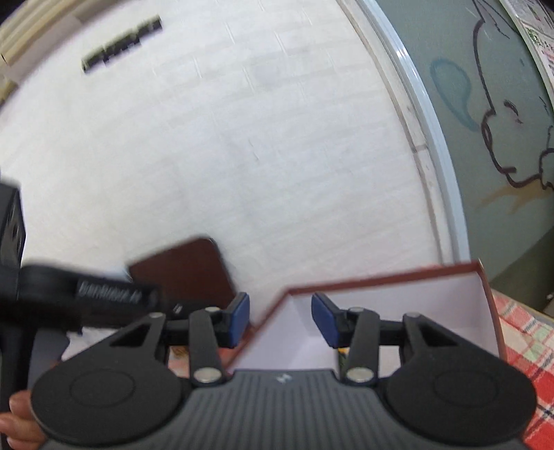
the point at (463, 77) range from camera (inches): 18.7
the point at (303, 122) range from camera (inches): 19.2
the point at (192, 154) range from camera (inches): 18.8
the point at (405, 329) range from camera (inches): 3.2
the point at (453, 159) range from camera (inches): 20.0
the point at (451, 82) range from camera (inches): 18.7
